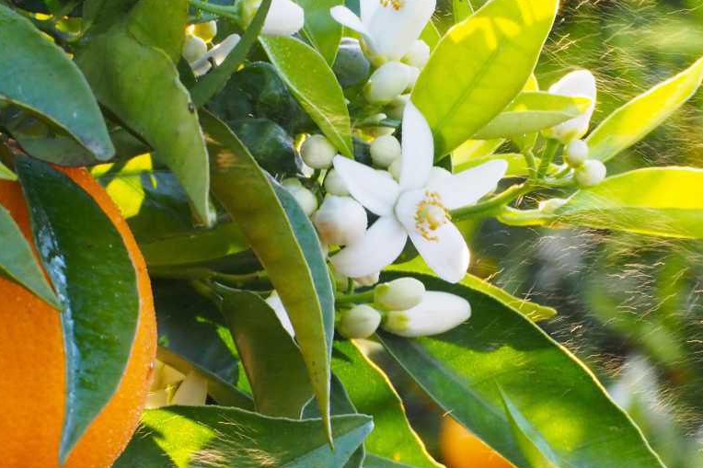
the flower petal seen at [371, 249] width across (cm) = 0.8
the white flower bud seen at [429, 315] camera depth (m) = 0.492
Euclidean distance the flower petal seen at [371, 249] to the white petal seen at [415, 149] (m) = 0.023
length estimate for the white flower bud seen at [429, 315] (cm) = 1.9
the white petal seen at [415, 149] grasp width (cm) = 0.7
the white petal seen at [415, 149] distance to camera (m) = 0.472
